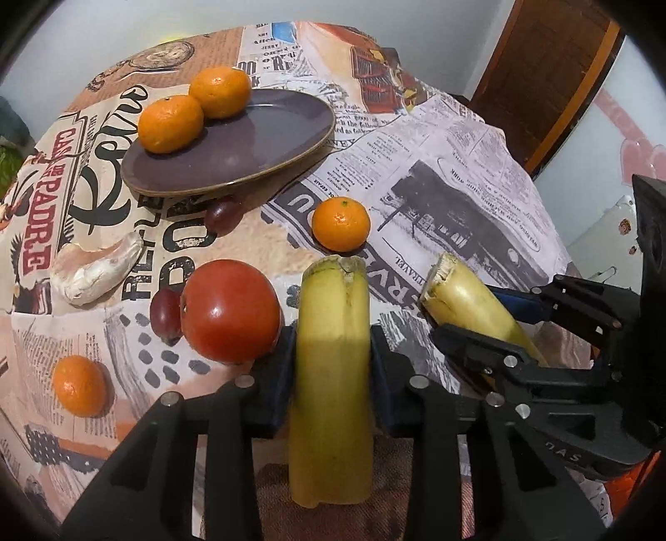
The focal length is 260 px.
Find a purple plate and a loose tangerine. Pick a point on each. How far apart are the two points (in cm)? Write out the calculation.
Purple plate: pixel (258, 146), depth: about 18.3 cm
Loose tangerine: pixel (340, 224), depth: about 13.8 cm
Difference in the image plane: about 9.8 cm
Depth difference = 18.3 - 13.8 = 4.5 cm
Distance = sqrt(difference in the image plane^2 + depth difference^2) = sqrt(9.8^2 + 4.5^2) = 10.8 cm
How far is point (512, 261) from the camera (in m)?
0.175
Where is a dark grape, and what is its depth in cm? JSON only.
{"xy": [165, 314], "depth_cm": 10.9}
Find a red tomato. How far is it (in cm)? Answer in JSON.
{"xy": [231, 310], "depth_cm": 9.3}
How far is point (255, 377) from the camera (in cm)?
7.9
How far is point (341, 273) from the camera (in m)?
0.108
